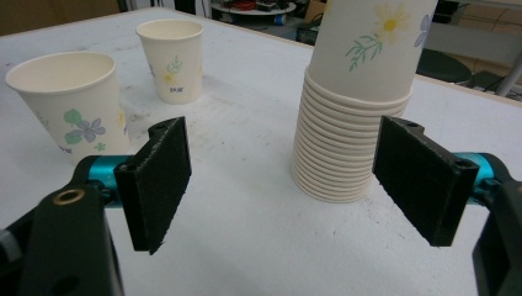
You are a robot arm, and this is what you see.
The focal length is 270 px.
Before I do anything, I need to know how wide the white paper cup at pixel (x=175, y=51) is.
Roughly 5.6 centimeters.
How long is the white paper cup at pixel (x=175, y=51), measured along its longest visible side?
Roughly 9.7 centimeters.
